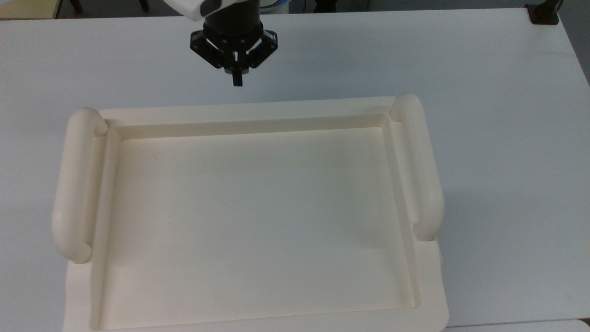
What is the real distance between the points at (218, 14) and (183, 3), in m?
0.069
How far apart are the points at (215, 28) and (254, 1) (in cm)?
6.3
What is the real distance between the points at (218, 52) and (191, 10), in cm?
16.8
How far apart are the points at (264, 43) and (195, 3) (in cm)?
15.6
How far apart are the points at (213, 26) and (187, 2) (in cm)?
8.5
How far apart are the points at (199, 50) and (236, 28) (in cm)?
8.7
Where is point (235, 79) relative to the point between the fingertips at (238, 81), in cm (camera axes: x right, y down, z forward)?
-0.2, 0.1, -2.0
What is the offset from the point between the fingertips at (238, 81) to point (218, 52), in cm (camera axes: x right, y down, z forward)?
-2.4, -3.4, -4.5
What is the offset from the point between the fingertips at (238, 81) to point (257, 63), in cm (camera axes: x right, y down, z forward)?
3.5, -1.7, -4.9
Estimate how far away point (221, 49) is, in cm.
59.0
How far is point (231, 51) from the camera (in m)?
0.604
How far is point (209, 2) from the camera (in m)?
0.471
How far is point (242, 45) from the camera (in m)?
0.583
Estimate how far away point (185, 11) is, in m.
0.459
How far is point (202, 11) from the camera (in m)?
0.471
